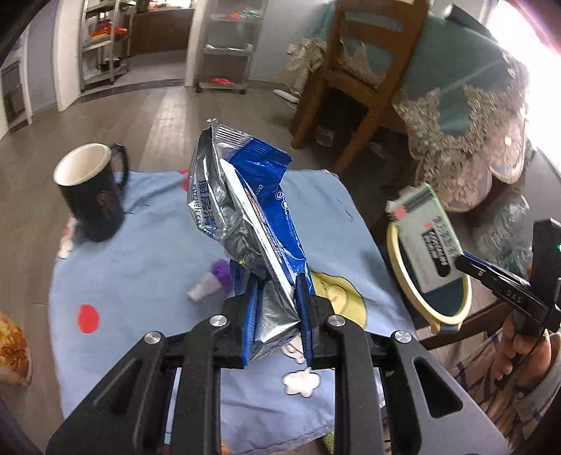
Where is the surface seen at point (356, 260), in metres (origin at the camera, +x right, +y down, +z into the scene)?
(0.123, 0.049, 0.319)

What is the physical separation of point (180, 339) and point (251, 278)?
1.89 inches

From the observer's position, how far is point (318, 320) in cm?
8.1

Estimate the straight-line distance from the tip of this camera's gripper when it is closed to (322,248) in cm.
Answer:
20.1

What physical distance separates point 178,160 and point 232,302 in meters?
0.766

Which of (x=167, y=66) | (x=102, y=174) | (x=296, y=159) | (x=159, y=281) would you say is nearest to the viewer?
(x=102, y=174)

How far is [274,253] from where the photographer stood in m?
0.104

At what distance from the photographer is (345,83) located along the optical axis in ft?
1.891

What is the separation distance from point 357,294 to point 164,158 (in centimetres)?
76.8

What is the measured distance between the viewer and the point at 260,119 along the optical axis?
41.11 inches

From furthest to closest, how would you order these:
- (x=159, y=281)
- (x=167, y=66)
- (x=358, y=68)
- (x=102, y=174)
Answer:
(x=167, y=66)
(x=358, y=68)
(x=159, y=281)
(x=102, y=174)

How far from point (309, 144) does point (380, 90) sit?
1.794 ft

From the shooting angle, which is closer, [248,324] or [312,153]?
[248,324]

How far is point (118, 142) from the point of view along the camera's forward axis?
27.58 inches

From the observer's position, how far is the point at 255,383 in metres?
0.187

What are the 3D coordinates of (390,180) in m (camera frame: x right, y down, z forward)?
(0.600, -0.263, 1.017)

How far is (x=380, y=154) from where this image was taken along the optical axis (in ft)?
3.798

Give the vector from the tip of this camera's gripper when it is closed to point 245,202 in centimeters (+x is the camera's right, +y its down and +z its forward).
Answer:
(-1.6, -4.9, -2.3)

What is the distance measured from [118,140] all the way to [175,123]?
0.964ft

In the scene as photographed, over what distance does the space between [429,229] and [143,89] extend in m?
1.795

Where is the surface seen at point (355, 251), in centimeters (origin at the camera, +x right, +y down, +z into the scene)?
(12.4, 3.5, 33.1)

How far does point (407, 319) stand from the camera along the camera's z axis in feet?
0.889

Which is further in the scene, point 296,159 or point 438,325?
point 296,159

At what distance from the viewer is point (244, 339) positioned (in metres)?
0.071

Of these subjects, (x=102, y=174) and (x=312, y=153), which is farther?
(x=312, y=153)

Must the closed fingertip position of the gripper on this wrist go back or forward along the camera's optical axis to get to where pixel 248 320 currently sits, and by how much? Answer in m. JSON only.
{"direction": "back", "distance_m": 0.051}

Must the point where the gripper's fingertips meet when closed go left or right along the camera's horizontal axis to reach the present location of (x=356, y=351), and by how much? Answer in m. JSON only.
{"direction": "right", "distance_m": 0.026}
